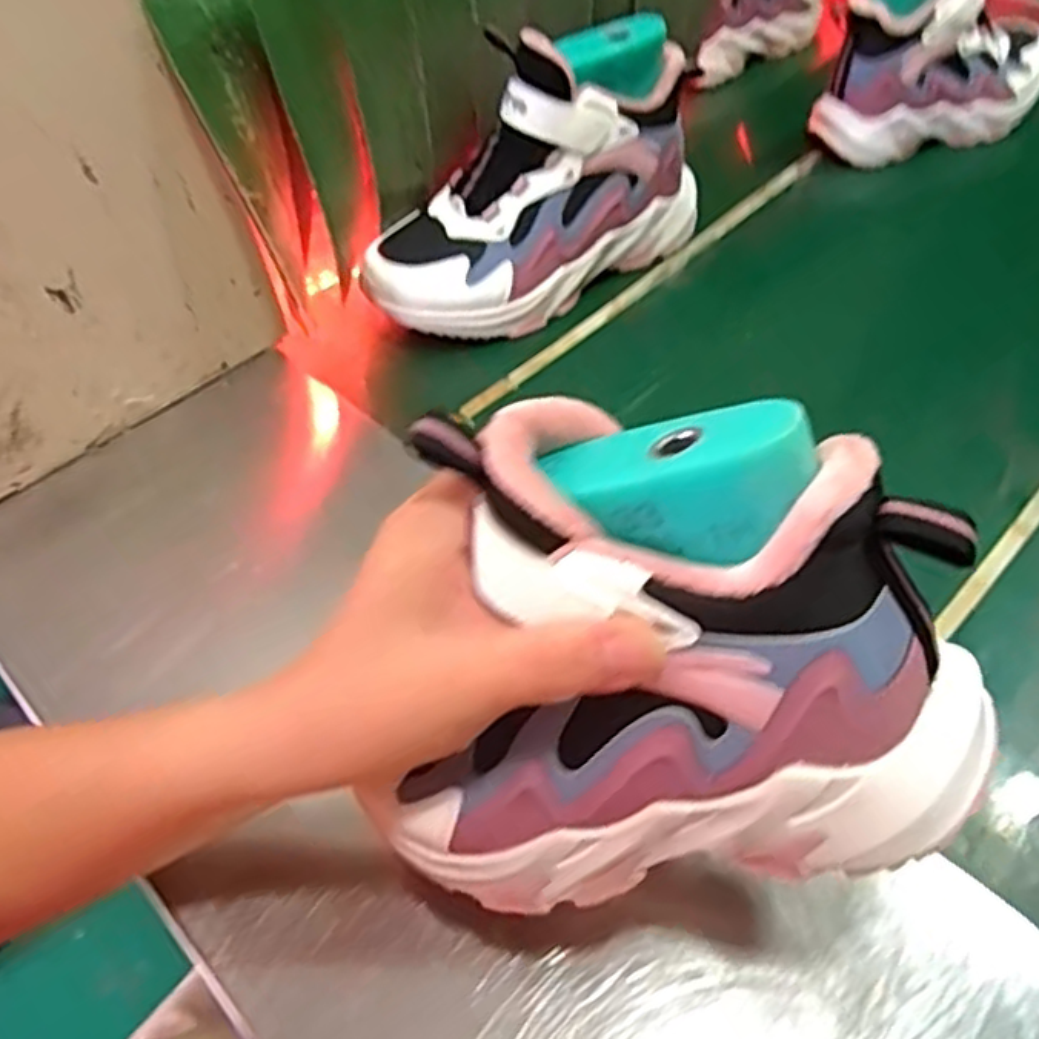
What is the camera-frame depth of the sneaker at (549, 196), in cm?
61.9
